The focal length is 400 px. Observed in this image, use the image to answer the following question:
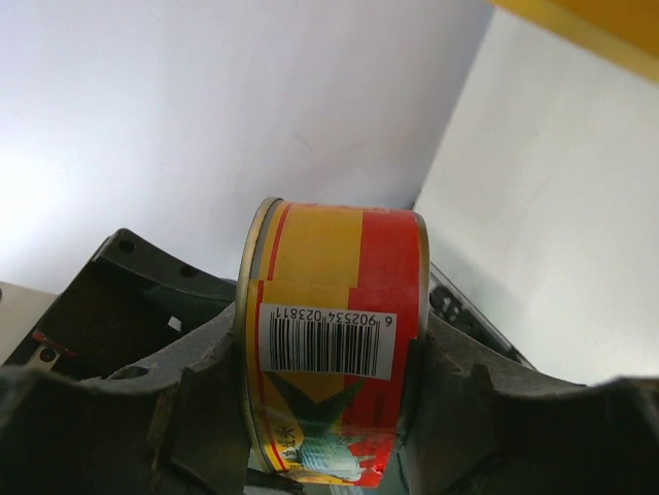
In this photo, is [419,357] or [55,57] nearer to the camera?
[419,357]

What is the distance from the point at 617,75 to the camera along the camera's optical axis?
1.372 ft

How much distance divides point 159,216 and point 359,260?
0.633 m

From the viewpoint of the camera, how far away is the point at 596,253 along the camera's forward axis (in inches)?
16.53

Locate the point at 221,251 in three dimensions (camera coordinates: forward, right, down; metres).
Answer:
(0.723, -0.200, 0.007)

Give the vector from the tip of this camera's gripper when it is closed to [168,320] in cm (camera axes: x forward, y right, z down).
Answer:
(6.9, -8.8, 2.3)

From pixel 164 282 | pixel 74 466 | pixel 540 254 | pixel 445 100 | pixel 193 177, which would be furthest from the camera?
pixel 445 100

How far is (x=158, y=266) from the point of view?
0.205m

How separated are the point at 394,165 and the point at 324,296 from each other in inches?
26.80

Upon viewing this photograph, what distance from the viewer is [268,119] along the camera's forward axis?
0.629m

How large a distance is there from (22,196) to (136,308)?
519 millimetres

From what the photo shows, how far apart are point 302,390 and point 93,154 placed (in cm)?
62.0

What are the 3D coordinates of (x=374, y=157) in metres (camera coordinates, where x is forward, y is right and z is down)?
(0.721, 0.074, -0.161)

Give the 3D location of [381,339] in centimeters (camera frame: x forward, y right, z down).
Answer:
(9.6, 1.2, 2.2)

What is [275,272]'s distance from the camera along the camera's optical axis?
9.4 centimetres

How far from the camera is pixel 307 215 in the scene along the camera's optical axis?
0.348 feet

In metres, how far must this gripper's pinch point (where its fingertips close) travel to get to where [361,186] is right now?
0.611

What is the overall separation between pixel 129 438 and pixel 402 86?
0.709 m

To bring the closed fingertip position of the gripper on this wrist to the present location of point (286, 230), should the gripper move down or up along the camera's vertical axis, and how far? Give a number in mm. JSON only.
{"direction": "up", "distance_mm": 21}

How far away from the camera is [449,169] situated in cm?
64.4

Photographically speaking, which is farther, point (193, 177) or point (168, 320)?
point (193, 177)

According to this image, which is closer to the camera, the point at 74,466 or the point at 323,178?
the point at 74,466

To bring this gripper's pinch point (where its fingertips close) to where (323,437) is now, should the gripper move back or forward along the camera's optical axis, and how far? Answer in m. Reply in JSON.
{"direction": "back", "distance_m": 0.049}

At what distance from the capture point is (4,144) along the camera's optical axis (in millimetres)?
538

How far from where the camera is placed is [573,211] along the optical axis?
1.471 ft

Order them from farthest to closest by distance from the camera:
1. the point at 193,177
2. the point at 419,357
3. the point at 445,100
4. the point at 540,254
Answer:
the point at 445,100 > the point at 193,177 > the point at 540,254 > the point at 419,357

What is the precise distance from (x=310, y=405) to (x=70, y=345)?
0.142 m
